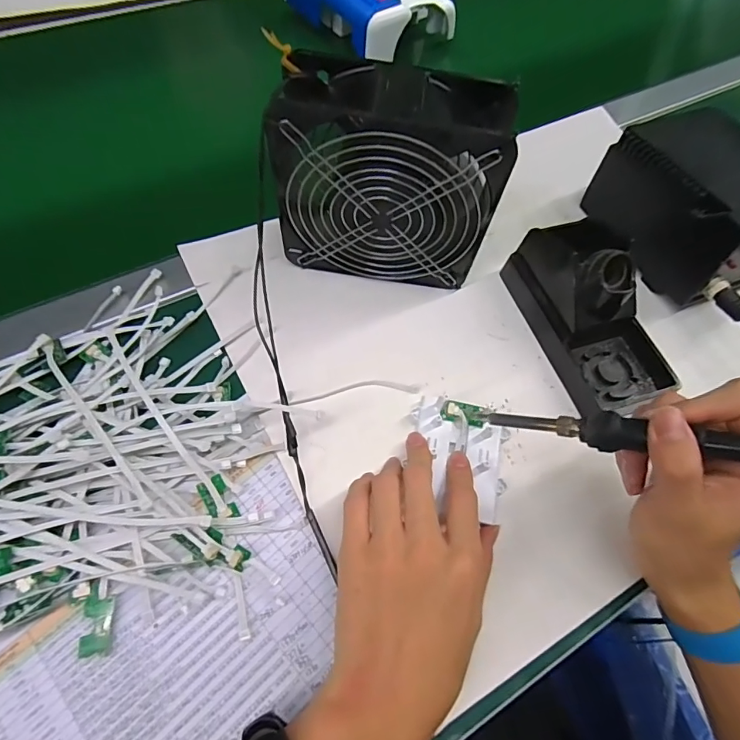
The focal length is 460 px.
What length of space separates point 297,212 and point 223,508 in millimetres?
208

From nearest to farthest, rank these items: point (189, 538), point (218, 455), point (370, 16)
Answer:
point (189, 538) < point (218, 455) < point (370, 16)

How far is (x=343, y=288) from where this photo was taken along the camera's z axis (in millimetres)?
398

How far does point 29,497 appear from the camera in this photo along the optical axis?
27.8 centimetres

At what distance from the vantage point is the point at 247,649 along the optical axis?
263 millimetres

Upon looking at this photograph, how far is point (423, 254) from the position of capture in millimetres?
352

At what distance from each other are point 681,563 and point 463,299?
236mm

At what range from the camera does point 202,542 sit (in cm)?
27.6

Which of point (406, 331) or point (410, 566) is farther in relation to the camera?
point (406, 331)

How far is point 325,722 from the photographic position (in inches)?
8.50

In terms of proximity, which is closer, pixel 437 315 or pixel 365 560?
pixel 365 560

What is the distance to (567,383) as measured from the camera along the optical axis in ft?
1.16

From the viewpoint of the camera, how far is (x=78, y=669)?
253mm

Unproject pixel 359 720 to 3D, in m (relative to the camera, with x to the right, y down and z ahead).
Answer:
(-0.005, 0.163, 0.215)

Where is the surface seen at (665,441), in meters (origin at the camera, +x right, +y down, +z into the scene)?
(0.145, 0.035, 0.226)

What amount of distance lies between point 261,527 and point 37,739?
0.15 m

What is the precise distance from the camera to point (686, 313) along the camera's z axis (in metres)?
0.39

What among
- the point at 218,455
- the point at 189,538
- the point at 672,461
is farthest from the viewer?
the point at 218,455

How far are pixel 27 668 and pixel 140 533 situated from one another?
0.09 meters

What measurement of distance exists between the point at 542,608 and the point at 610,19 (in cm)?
112.2

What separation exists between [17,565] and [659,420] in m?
0.35

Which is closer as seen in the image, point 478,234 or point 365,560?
point 365,560

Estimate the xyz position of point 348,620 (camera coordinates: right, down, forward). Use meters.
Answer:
(-0.011, 0.128, 0.236)
